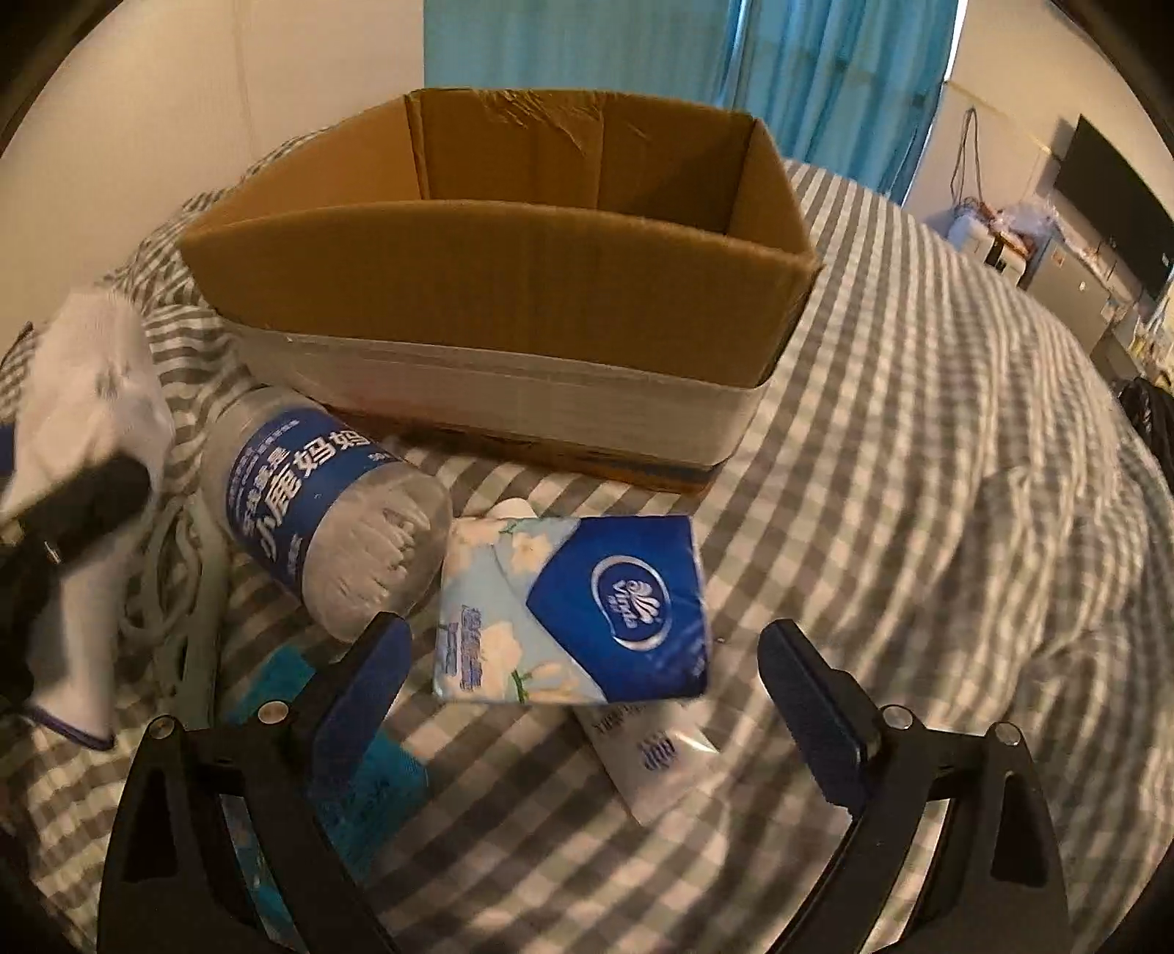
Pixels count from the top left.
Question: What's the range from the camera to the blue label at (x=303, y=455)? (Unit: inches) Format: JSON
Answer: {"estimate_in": 4.5}

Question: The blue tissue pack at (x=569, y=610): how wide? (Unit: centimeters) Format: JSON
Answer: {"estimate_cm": 7.0}

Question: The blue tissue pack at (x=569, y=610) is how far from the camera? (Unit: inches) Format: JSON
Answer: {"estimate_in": 4.5}

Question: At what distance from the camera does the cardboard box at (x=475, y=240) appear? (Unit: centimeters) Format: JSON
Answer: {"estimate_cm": 9.3}

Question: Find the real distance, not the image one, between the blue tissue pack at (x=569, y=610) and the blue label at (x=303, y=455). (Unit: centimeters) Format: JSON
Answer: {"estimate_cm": 9.0}

